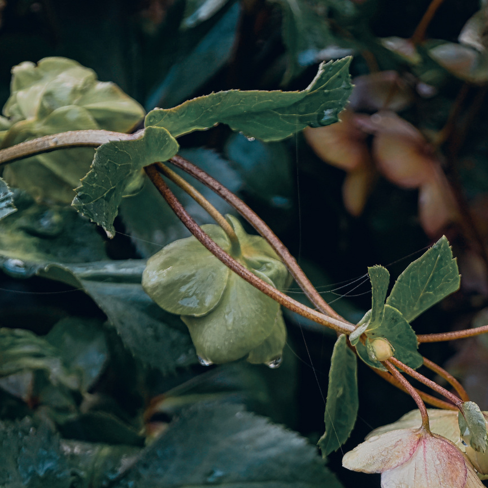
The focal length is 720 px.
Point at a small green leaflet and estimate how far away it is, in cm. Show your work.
Pixel: (265, 108)
Edges: (147, 126), (351, 91)
Size in the image = sqrt((351 - 147)^2 + (126 - 91)^2) = 207 px
Real size: about 7.0 cm
Depth = focal length * real size / size in the image = 720 * 7.0 / 207 = 24.3 cm
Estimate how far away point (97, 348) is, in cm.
32.5
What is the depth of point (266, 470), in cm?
30.6
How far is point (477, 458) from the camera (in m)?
0.21
